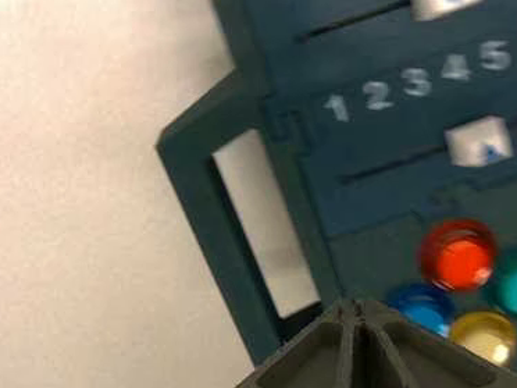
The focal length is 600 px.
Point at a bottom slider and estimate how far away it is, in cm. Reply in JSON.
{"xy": [478, 142], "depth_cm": 22.7}
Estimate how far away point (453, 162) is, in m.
0.233
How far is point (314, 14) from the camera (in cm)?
20.3
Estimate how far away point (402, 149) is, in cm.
22.8
